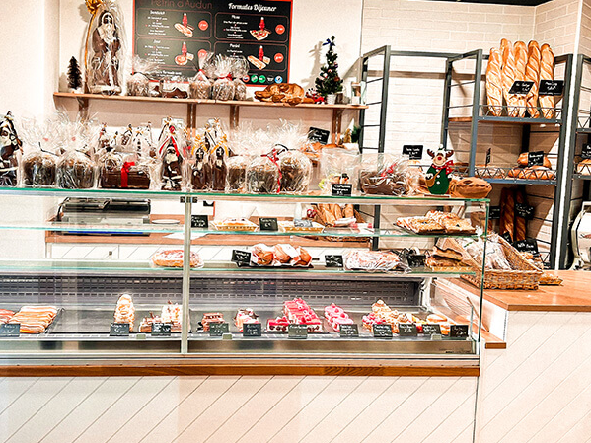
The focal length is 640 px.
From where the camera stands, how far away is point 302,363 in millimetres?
2635

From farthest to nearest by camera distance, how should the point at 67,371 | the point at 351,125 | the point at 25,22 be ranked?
1. the point at 351,125
2. the point at 25,22
3. the point at 67,371

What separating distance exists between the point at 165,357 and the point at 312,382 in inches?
24.1

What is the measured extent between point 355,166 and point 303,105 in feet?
7.17

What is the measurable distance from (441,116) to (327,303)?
115 inches

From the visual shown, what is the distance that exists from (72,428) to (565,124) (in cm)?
403

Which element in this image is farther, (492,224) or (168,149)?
(492,224)

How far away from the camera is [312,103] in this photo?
4.81 metres

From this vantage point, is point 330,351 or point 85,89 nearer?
point 330,351

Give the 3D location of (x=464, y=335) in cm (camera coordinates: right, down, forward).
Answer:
(71, 49, 278)

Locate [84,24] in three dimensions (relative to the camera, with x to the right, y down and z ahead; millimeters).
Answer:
(-1584, -1481, 4705)

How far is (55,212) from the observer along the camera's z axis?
260 cm

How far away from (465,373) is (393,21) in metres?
3.28

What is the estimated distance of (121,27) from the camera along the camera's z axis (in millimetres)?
4543

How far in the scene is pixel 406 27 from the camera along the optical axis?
5.19 meters

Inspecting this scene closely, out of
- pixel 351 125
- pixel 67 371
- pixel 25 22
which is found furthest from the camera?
pixel 351 125

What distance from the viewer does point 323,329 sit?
109 inches

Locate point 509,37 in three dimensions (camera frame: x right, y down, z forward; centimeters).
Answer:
(174, -150, 540)

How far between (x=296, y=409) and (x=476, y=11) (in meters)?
3.90

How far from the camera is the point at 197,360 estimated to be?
2552 mm

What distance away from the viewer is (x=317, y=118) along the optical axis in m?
5.13

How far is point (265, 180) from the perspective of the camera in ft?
8.19

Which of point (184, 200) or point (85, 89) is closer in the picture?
point (184, 200)
